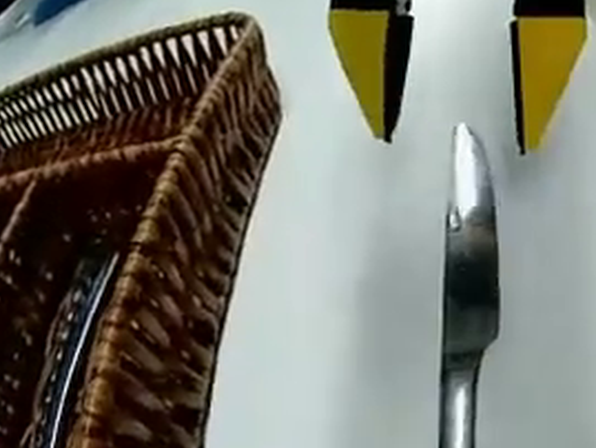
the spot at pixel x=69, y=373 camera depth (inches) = 6
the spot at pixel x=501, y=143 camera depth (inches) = 7
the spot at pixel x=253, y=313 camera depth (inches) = 6
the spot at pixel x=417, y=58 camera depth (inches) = 10
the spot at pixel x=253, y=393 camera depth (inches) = 6
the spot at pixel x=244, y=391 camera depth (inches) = 6
